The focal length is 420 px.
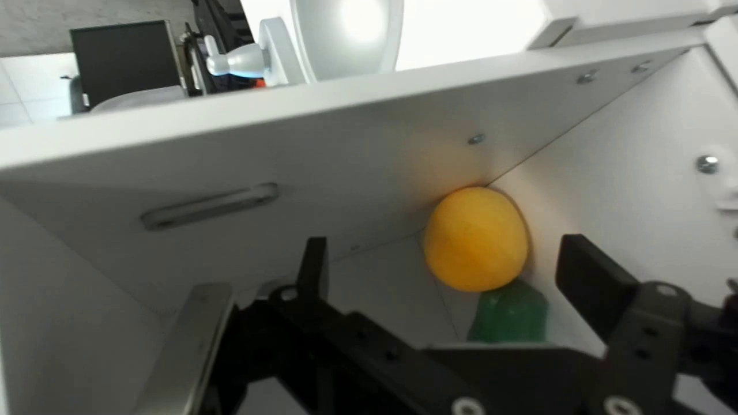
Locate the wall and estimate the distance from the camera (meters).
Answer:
(358, 144), 0.142 meters

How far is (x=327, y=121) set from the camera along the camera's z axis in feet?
0.40

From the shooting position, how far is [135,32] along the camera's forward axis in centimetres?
183.8

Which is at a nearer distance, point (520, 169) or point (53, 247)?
point (53, 247)

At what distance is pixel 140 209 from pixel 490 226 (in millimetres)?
180

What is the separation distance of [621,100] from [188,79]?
2100 millimetres

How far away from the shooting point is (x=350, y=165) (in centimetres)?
15.7

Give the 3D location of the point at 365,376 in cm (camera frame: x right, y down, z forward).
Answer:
(-0.1, 3.3, 8.3)

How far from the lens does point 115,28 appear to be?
1.81 meters

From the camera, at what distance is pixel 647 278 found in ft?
0.70

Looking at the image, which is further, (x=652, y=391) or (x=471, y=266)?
(x=471, y=266)

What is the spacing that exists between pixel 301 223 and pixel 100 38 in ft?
6.77

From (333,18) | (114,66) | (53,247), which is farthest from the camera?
(114,66)

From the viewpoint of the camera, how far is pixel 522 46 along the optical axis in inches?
5.75

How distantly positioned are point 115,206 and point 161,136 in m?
0.03

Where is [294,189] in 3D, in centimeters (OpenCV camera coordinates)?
(-2.8, -0.7, 15.8)

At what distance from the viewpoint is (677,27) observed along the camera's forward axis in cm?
16.3

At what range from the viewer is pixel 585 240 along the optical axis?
15.1 cm
